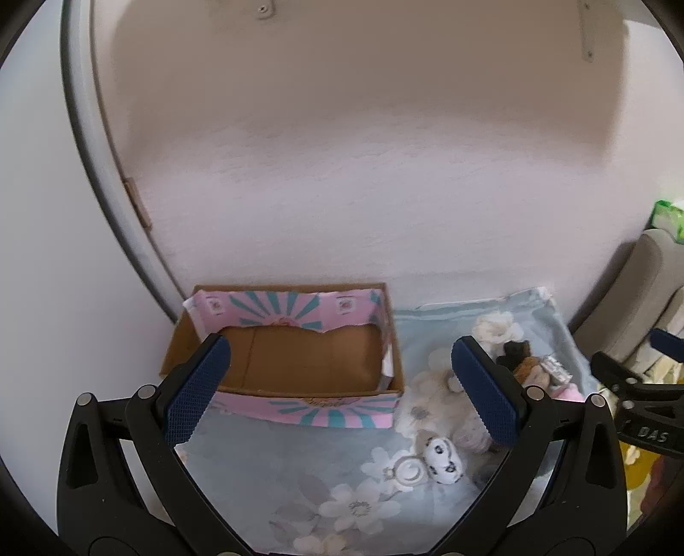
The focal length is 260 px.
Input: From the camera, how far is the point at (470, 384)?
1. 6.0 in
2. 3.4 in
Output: 2.
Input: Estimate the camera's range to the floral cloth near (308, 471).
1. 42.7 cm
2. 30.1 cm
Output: 2.
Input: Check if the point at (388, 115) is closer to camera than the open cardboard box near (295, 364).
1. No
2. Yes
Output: 2.
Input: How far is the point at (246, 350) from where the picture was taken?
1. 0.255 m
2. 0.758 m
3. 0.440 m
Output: 3.
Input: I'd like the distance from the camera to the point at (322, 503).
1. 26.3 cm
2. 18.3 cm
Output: 1.
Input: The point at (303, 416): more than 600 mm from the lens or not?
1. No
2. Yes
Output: 1.
